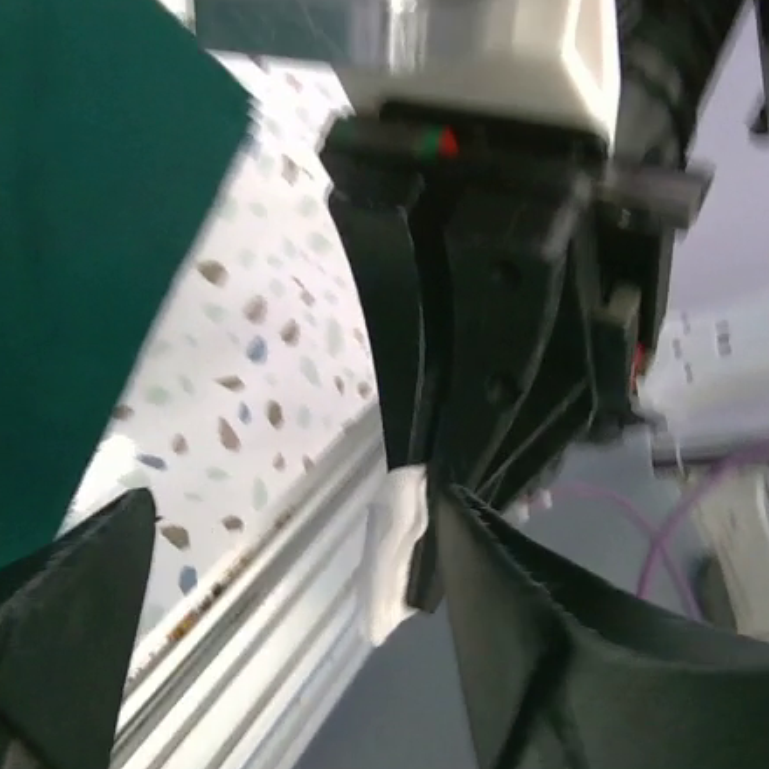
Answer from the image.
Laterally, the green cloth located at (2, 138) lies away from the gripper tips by 15.6 centimetres left.
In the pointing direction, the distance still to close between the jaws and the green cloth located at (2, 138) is 23.5 centimetres.
